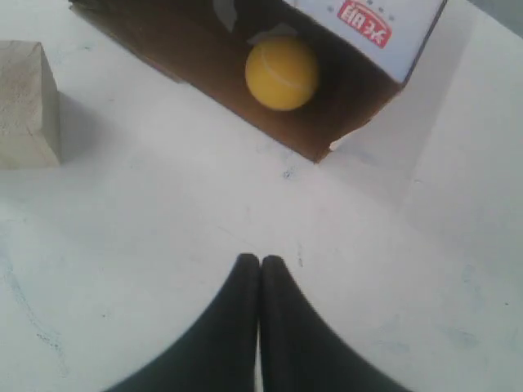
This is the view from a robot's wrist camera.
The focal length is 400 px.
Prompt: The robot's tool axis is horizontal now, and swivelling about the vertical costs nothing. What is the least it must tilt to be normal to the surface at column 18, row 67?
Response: around 89 deg

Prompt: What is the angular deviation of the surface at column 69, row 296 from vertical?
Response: around 90 deg

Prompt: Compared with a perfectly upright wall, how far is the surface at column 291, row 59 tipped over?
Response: around 86 deg

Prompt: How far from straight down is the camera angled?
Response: around 22 deg

